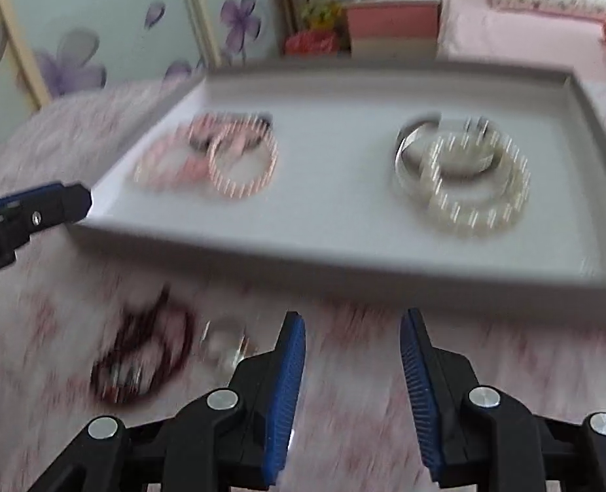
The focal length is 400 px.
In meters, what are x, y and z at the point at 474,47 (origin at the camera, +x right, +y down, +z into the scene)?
(0.520, -0.615, 1.059)

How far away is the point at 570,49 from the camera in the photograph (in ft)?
3.17

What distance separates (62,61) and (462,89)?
1.08 metres

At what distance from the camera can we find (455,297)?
0.15 metres

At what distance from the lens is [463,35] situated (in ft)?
3.74

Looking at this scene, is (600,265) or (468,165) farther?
(468,165)

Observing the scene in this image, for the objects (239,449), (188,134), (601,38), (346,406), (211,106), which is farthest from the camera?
(601,38)

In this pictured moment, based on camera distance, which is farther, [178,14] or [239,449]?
[178,14]

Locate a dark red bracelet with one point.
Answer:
[141, 353]

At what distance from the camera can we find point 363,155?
0.25 metres

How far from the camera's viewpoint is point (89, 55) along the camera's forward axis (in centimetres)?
97.7

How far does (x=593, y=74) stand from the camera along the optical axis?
848 millimetres

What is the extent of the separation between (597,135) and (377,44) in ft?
5.91

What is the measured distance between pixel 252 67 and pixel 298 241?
0.20 meters

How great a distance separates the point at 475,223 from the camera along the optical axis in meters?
0.19

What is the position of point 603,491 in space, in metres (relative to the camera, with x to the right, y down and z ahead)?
(0.048, 0.043, 0.044)

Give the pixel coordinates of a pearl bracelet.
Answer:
(476,188)

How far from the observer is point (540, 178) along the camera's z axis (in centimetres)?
20.6

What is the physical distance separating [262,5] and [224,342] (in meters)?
2.05
